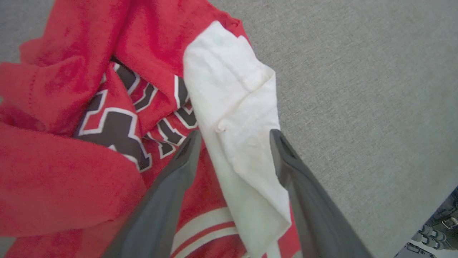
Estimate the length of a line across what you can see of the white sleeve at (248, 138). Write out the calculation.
Real size ≈ 15.1 cm
Opposite edges: (212, 23), (280, 236)
Apparent size = √((280 − 212)² + (236 − 23)²) = 224 px
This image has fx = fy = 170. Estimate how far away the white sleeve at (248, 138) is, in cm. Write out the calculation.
Distance from the camera = focal length × real size / apparent size = 170 × 15.1 / 224 = 11.5 cm
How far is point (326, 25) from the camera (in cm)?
15.3
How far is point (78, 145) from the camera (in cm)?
8.1
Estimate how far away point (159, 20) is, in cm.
12.2
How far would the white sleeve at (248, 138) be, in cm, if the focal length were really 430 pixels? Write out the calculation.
Distance from the camera = focal length × real size / apparent size = 430 × 15.1 / 224 = 29.0 cm
